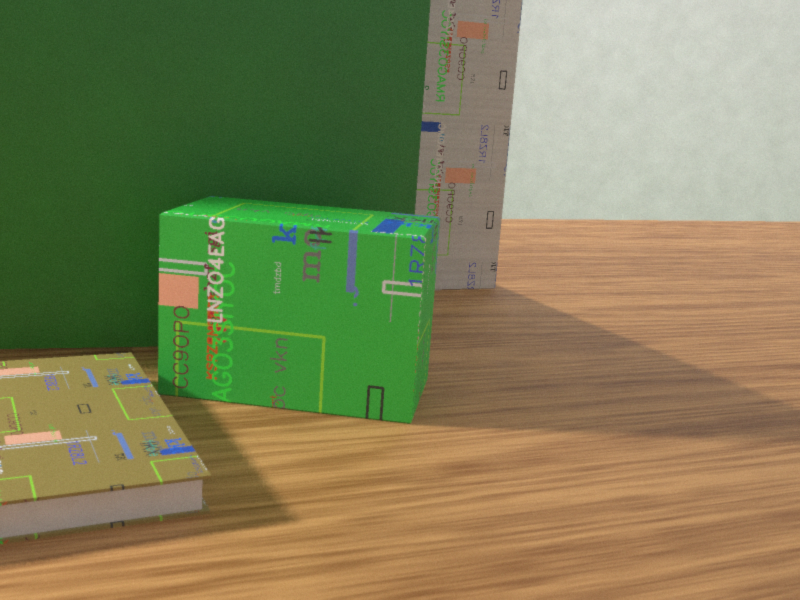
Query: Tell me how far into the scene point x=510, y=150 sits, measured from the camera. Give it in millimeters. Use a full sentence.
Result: Point x=510, y=150 is at a depth of 3747 millimetres.
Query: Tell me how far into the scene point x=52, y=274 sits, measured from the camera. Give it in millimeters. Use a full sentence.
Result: Point x=52, y=274 is at a depth of 382 millimetres.
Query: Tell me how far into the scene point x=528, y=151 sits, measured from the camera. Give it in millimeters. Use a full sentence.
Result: Point x=528, y=151 is at a depth of 3699 millimetres.
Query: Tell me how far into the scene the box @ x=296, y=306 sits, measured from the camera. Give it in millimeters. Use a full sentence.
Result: The box @ x=296, y=306 is at a depth of 334 millimetres.
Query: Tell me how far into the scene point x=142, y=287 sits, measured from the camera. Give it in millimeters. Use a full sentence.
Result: Point x=142, y=287 is at a depth of 393 millimetres.
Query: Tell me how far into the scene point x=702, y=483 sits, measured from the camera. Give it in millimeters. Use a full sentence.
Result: Point x=702, y=483 is at a depth of 305 millimetres.
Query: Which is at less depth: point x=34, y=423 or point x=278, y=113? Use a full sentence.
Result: Of point x=34, y=423 and point x=278, y=113, nearest the camera position is point x=34, y=423.
